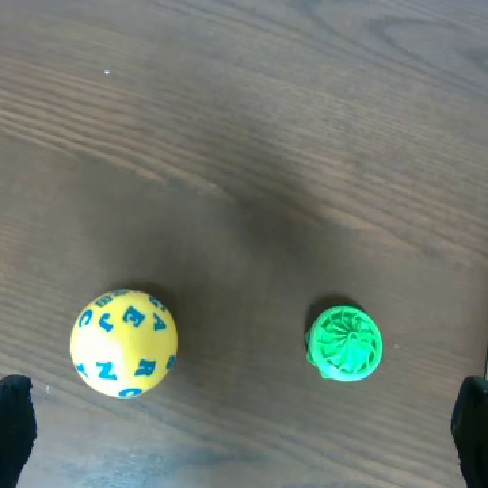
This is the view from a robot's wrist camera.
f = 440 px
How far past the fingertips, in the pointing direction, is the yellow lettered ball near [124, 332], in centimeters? 13cm
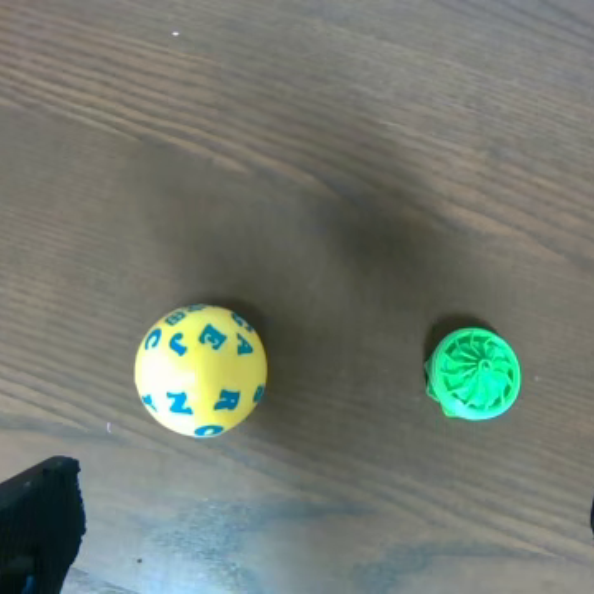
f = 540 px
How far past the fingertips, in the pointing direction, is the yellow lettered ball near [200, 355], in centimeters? 14cm
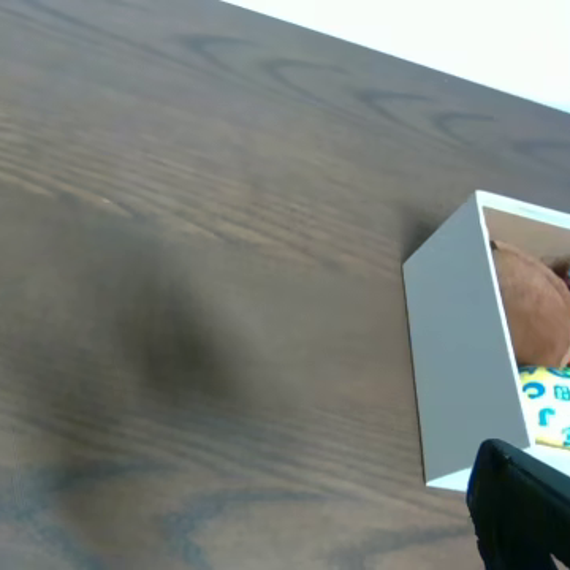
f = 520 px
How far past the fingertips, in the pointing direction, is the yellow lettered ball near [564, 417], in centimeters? 17cm
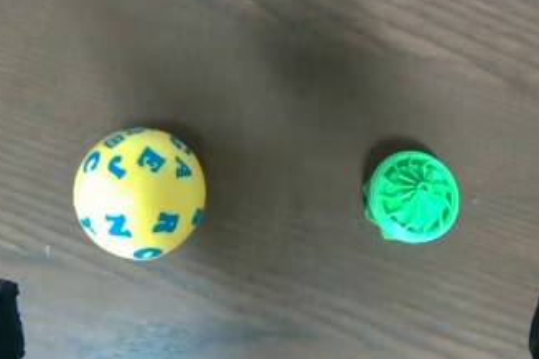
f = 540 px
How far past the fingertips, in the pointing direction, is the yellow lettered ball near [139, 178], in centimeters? 14cm
